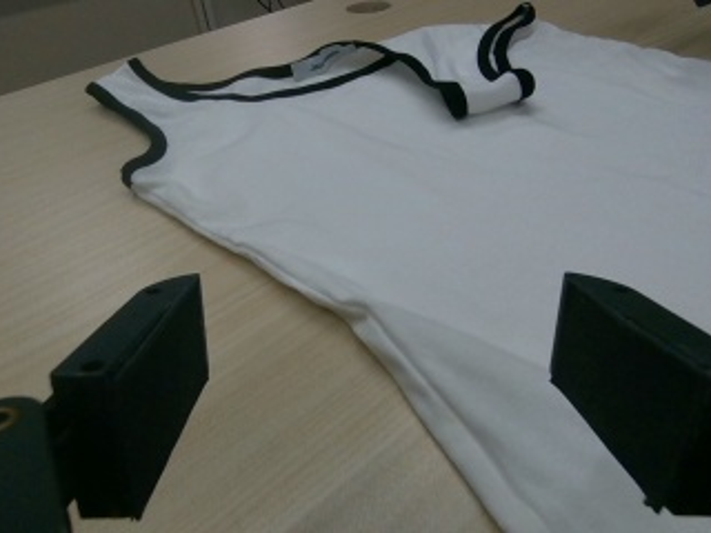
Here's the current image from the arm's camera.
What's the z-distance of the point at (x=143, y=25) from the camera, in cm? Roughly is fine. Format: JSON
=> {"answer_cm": 144}
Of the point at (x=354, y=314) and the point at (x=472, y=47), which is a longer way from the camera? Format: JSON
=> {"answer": "point at (x=472, y=47)"}
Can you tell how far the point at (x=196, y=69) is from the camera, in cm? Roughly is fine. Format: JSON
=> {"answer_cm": 41}
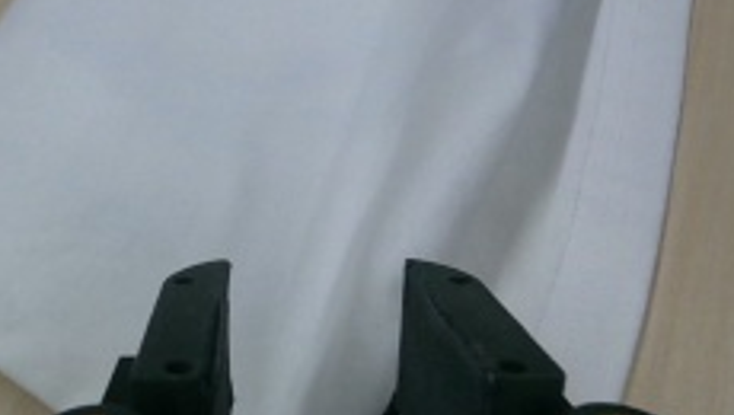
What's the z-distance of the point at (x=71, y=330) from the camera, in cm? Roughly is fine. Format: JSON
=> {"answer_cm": 17}
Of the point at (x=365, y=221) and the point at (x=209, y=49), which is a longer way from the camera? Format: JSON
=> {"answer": "point at (x=209, y=49)"}
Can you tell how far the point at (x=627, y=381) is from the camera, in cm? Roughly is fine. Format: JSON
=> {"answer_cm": 16}
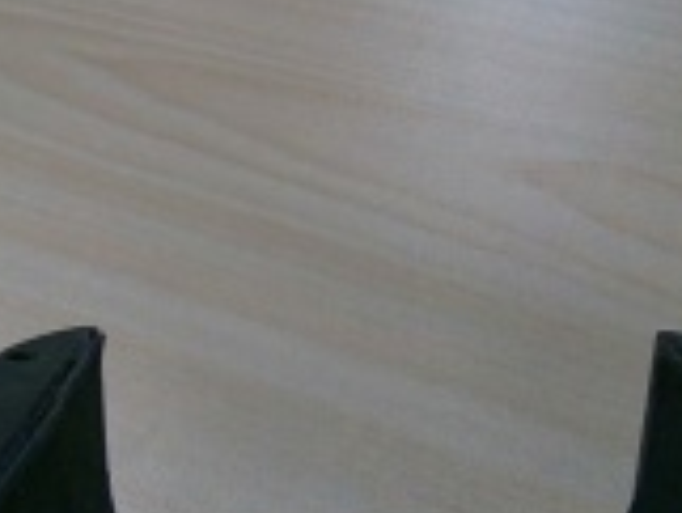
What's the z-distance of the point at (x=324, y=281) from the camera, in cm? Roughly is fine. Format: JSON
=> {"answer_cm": 16}
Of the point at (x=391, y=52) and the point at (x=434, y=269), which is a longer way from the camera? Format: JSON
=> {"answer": "point at (x=391, y=52)"}
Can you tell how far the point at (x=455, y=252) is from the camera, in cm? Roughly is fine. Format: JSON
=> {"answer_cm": 17}
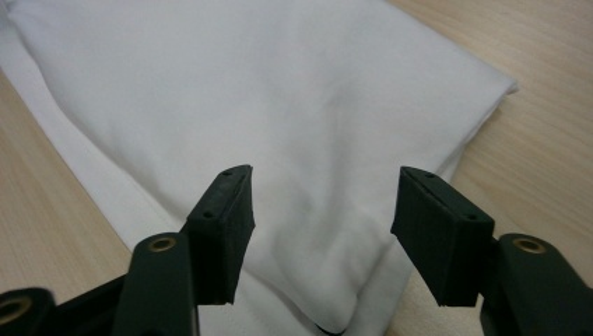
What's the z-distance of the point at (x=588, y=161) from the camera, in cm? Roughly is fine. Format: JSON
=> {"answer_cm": 14}
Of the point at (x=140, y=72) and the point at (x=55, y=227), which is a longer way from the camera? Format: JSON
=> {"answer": "point at (x=140, y=72)"}
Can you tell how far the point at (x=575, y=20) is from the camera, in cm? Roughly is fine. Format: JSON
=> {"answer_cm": 19}
